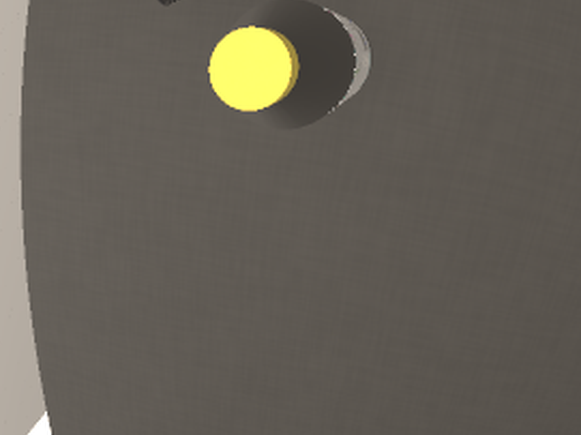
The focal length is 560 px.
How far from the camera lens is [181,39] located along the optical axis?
37.6 cm

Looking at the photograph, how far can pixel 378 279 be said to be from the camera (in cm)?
39.8

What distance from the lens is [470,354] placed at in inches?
15.79

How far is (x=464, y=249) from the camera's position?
0.378m

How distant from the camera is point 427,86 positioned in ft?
1.153

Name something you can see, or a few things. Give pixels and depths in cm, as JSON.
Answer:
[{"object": "bottle", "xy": [273, 65], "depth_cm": 19.2}]

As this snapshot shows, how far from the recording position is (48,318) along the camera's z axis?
1.555 ft

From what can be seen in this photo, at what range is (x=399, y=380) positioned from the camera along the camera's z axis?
0.420m
